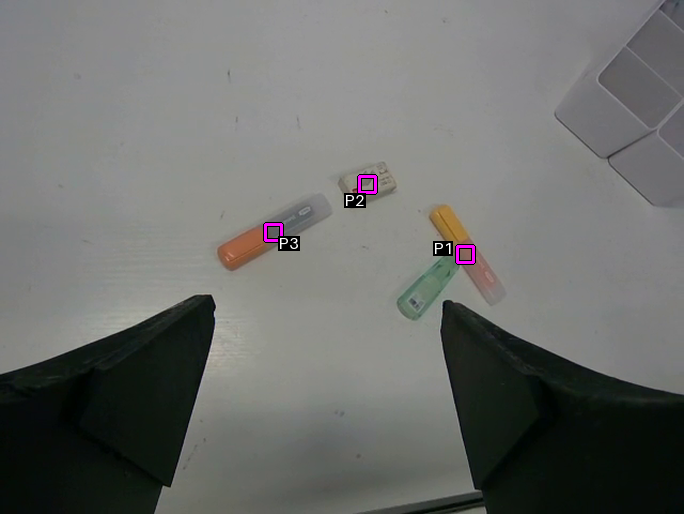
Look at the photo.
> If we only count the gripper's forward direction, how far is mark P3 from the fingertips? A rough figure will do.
Roughly 19 cm.
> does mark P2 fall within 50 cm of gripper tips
Yes
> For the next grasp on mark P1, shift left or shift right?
Right!
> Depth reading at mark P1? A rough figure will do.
44 cm or so.
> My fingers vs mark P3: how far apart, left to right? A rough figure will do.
Probably 6 cm to the left.
